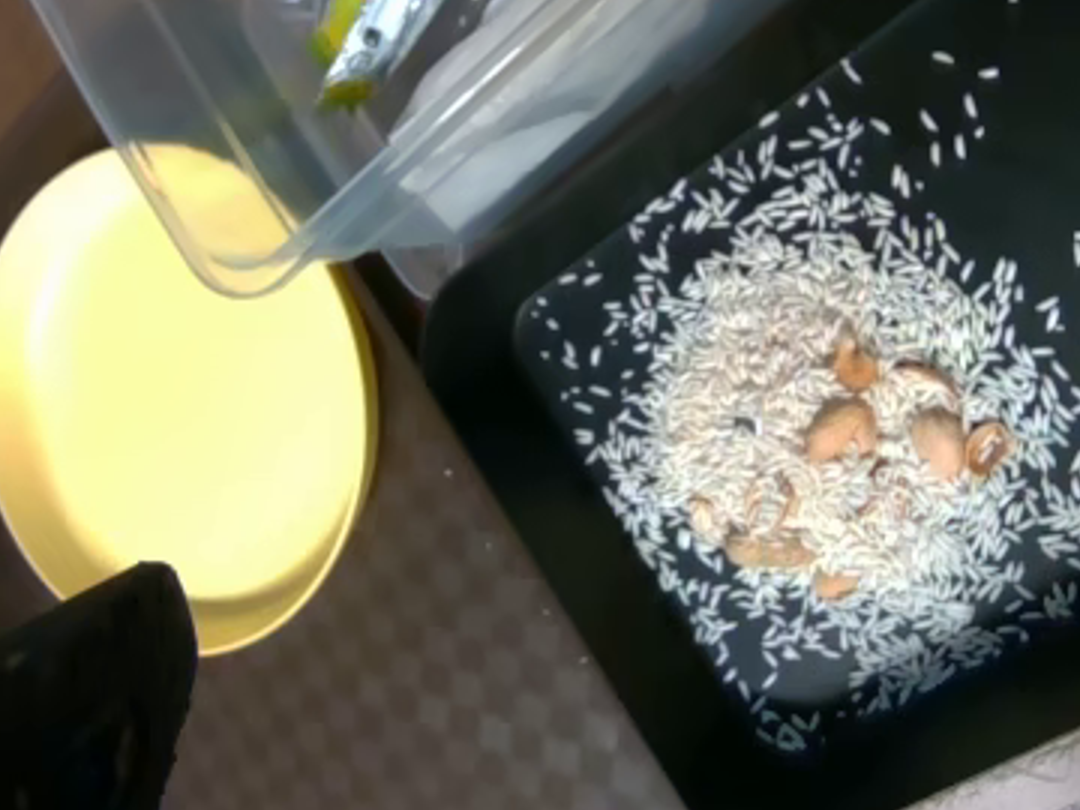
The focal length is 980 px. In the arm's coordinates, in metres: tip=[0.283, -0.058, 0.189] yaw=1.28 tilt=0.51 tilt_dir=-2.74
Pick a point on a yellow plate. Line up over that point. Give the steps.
Yellow plate: at (169, 397)
Where the gripper would land: (890, 394)
Error right in the image ≈ -0.268 m
Error up in the image ≈ -0.015 m
Image right, in the arm's axes = (cos(yaw), sin(yaw)) = (cos(1.28), sin(1.28)) = (0.287, 0.958)
Image up, in the arm's axes = (-sin(yaw), cos(yaw)) = (-0.958, 0.287)
Move = error right × image right + error up × image up = -0.268 × (0.287, 0.958) + (-0.015) × (-0.958, 0.287) = (-0.063, -0.261) m
New position = tip + move = (0.283, -0.058) + (-0.063, -0.261) = (0.220, -0.319) m
Distance to move = √((-0.063)² + (-0.261)²) = 0.268 m
Already lined up (within 0.02 m)? 0.268 ≥ 0.02, so no
